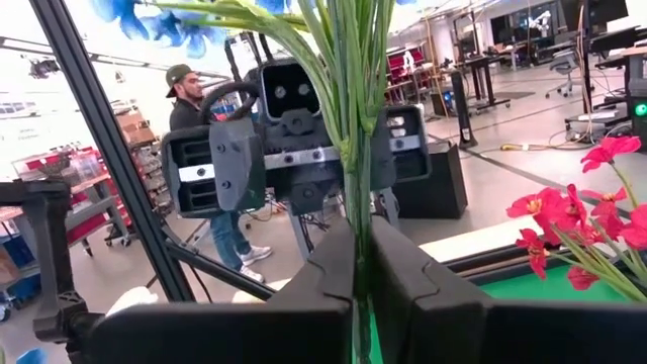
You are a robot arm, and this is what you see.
Distance of the spot at (32, 295) from the lens?
That's 3.22 m.
What's the depth of the spot at (59, 269) in this frame?
The depth is 0.60 m.
Say the depth of the spot at (0, 190).
Around 0.57 m.
